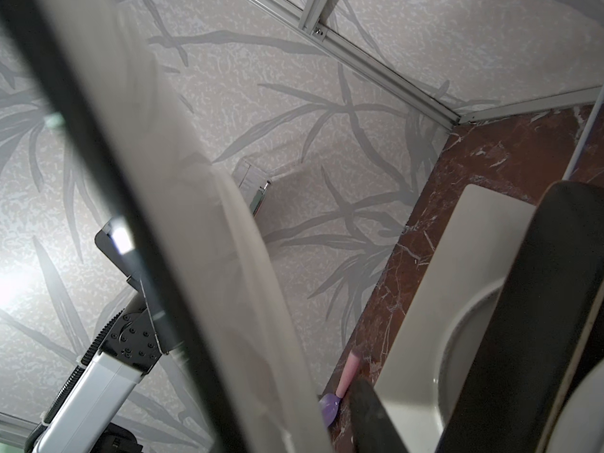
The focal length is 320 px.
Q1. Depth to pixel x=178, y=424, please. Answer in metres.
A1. It's about 0.813 m away.

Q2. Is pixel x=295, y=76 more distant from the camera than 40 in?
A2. nope

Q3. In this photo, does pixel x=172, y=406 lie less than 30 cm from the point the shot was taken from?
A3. nope

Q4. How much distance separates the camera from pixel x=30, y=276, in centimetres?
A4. Close to 69.4 cm.

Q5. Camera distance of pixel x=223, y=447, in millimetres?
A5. About 68 mm.

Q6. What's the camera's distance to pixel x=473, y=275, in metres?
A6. 0.233 m or so.

